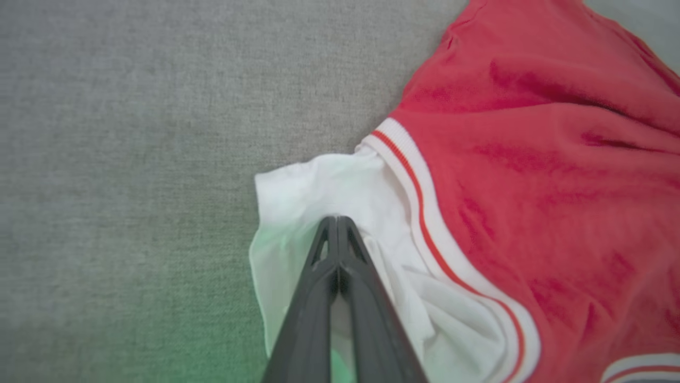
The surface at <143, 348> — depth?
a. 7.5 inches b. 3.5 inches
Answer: b
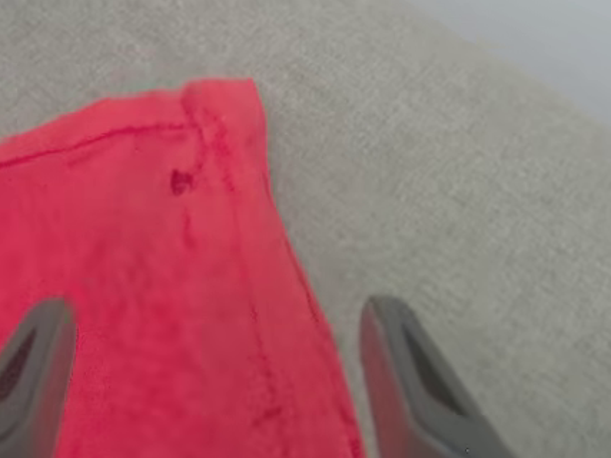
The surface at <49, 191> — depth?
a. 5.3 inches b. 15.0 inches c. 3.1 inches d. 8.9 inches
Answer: d
